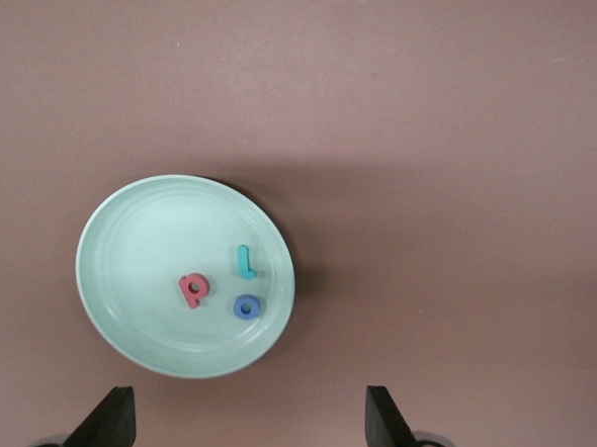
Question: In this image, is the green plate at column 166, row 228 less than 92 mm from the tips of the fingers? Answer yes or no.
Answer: No.

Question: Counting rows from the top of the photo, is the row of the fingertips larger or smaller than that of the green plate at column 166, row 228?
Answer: Larger.

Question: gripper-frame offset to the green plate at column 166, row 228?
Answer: 90 mm left, 62 mm up, 198 mm forward.

